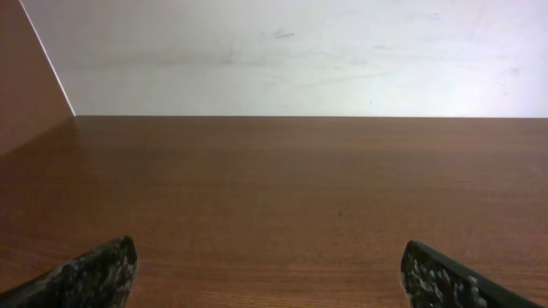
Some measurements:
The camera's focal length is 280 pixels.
[request] How far from the camera would you say the spot at pixel 298,292 is in millimeters?
[reply] about 266 millimeters
[request] What is the depth value of the spot at pixel 267,92 in millimeters?
[reply] about 610 millimeters
[request] I need to know if the spot at pixel 46,133 is closer than 300 millimeters to the camera.
[reply] no
[request] depth from camera for the spot at pixel 41,74
Report lengths in millimeters.
[reply] about 593 millimeters
[request] camera to the spot at pixel 132,91 distance pls
Report lengths in millimeters.
[reply] about 638 millimeters
[request] How far back from the lens is the spot at pixel 128,270 in millimeters?
[reply] about 90 millimeters
